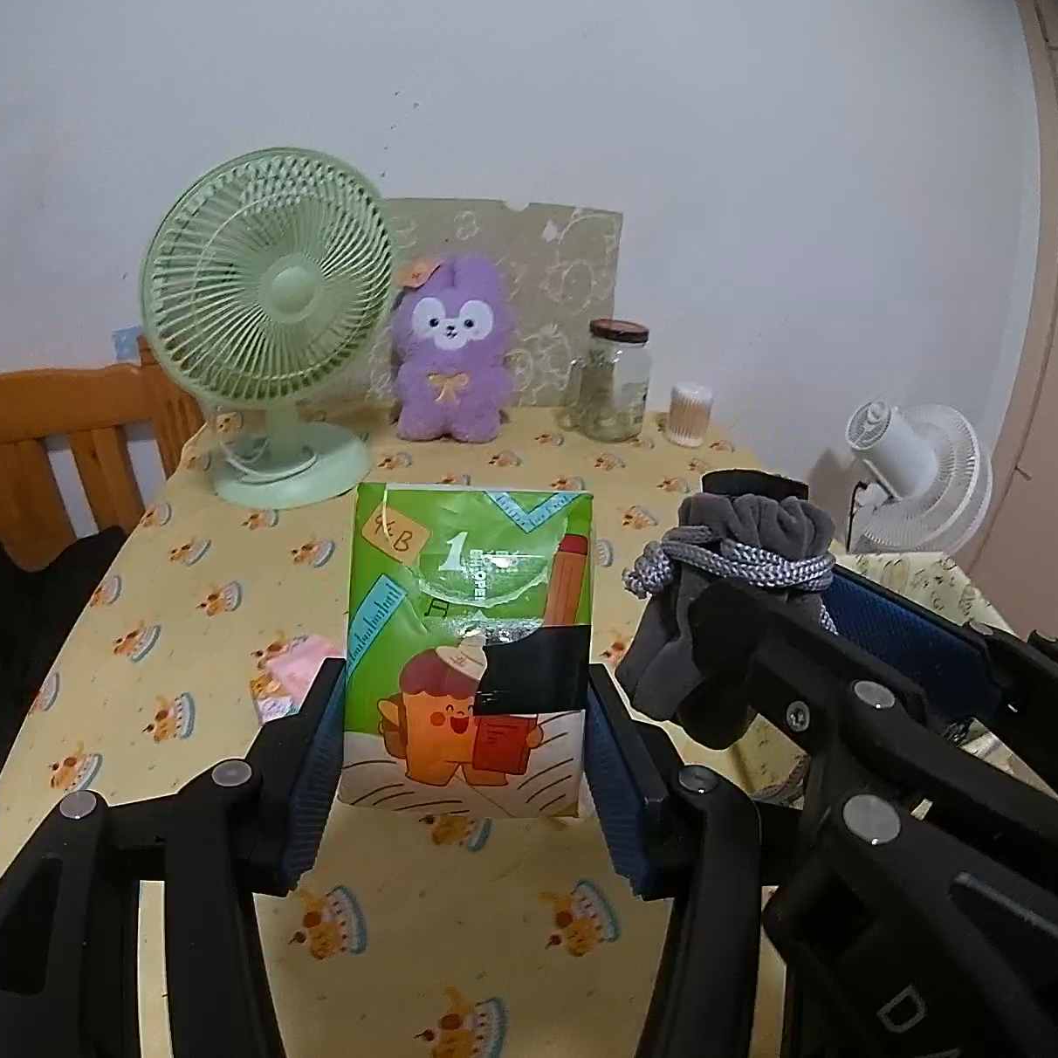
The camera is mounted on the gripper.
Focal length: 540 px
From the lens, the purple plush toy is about 57 centimetres away.
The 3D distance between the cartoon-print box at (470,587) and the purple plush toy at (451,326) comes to 52 centimetres.
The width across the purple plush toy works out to 13 centimetres.
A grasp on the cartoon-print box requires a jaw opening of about 5 centimetres.
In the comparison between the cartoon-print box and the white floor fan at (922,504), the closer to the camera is the cartoon-print box.
